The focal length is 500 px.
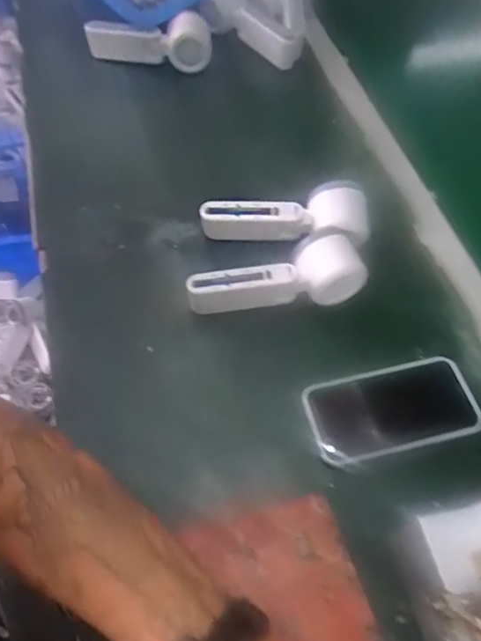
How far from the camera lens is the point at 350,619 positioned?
0.323 meters

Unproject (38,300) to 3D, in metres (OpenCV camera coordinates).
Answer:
(-0.386, -0.037, 0.956)

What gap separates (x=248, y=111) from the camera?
846mm

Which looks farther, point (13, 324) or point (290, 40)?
point (13, 324)

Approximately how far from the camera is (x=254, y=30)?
694 mm

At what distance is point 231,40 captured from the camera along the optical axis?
685mm

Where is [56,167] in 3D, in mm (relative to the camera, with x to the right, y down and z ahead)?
(-290, -240, 800)

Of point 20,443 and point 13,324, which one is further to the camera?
point 13,324

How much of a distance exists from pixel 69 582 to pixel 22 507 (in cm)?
4.7

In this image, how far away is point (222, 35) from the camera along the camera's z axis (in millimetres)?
673

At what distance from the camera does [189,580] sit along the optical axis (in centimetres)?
26.6

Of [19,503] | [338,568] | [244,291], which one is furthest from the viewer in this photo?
[244,291]

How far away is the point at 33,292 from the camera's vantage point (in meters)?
0.959

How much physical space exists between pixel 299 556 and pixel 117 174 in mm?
705

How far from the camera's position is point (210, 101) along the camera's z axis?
763mm

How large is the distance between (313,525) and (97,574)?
0.524 feet

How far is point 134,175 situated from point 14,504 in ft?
2.269

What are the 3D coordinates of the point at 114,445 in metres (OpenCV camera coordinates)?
(-0.112, 0.112, 0.442)

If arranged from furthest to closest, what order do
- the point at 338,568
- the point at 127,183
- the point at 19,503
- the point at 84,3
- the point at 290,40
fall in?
the point at 127,183 > the point at 290,40 > the point at 84,3 > the point at 338,568 > the point at 19,503

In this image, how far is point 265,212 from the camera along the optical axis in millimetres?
503

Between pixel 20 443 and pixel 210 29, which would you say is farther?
pixel 210 29

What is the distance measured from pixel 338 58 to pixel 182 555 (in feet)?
2.227

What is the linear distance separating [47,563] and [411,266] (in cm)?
40.1
